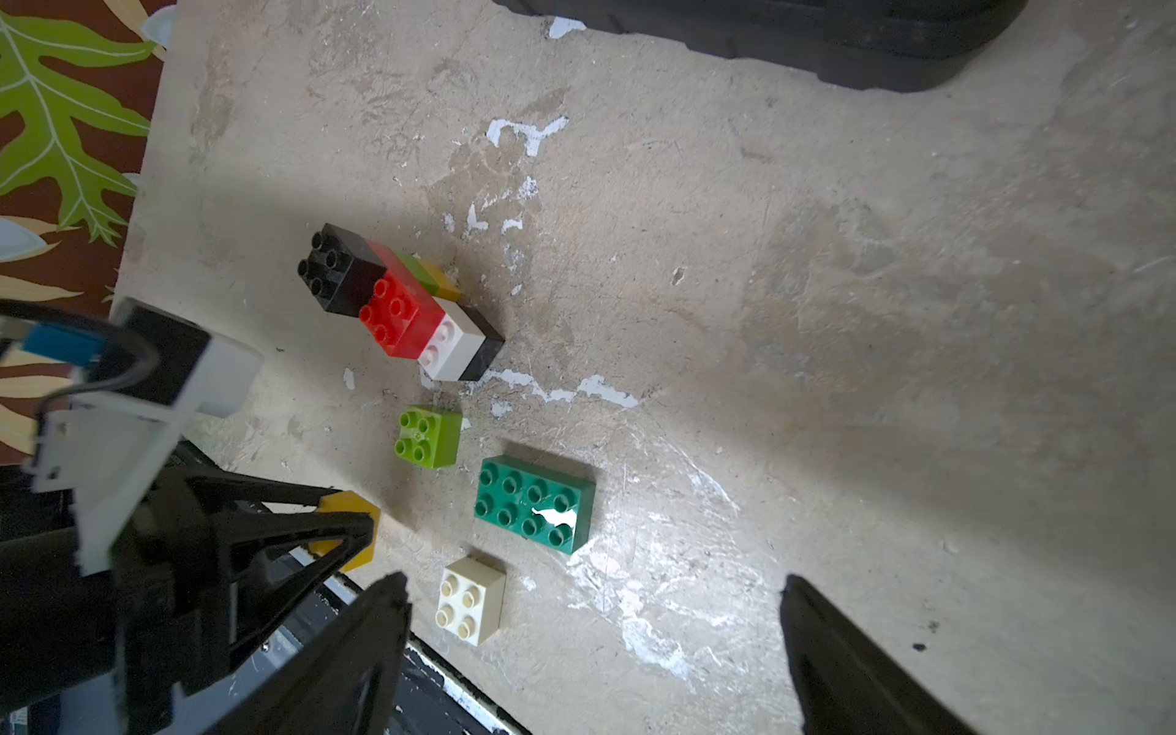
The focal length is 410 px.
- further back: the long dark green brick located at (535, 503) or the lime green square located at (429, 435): the lime green square
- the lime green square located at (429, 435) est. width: 4 cm
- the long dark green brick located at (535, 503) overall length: 6 cm
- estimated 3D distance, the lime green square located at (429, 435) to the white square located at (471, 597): 9 cm
